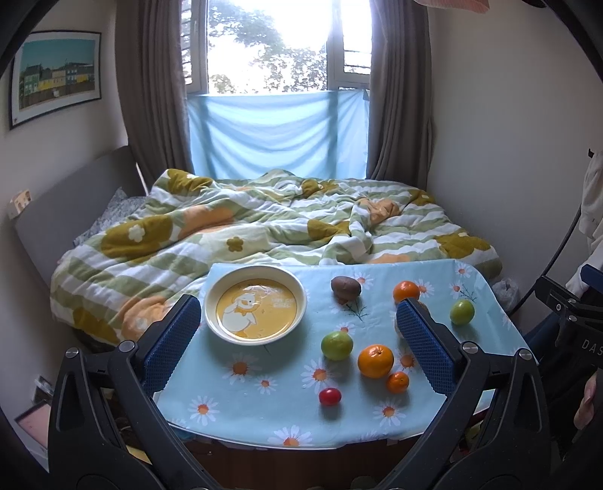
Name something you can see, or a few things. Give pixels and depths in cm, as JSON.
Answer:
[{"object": "blue daisy cloth", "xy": [264, 407], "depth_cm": 27.1}, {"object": "small red tomato", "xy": [330, 397], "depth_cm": 26.6}, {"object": "brown kiwi", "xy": [345, 287], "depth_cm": 44.5}, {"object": "largest", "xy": [375, 361], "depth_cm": 29.2}, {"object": "cream plate", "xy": [211, 298], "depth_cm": 42.7}, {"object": "rumpled green-striped quilt", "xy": [264, 222], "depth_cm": 100.0}]

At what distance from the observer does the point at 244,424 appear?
0.243m

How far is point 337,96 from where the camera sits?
1.410m

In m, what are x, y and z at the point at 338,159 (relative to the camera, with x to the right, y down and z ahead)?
(0.288, -0.526, 1.657)

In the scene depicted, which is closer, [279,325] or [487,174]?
[279,325]

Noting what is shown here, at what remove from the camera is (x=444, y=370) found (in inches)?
2.44

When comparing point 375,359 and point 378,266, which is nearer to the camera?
point 375,359

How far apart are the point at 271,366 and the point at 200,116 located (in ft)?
5.330

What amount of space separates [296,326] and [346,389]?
0.451 feet

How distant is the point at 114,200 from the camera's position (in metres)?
1.049

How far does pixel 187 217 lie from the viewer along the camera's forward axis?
35.49 inches

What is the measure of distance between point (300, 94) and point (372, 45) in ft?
1.990

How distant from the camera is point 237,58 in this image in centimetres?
124.6

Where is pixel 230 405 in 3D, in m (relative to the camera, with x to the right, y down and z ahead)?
(-0.106, 0.268, 0.268)

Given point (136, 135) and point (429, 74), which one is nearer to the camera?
point (429, 74)

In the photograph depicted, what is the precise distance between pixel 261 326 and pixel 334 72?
160.7 cm

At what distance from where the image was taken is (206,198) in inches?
39.69

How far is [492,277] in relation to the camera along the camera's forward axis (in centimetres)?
63.2
